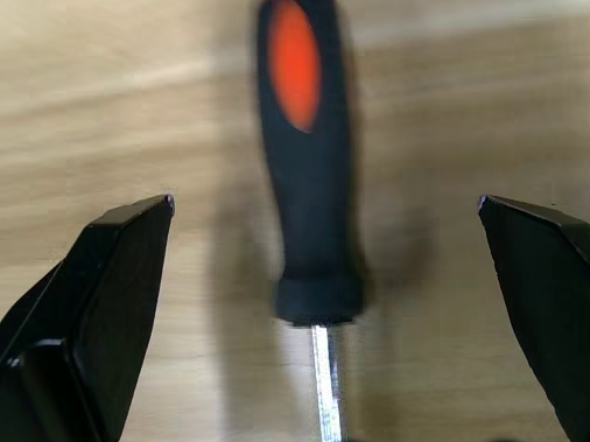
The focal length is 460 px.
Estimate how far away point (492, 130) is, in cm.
11.9
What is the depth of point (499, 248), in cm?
9.7
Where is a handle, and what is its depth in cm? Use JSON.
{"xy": [309, 153], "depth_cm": 12.1}
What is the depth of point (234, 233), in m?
0.128
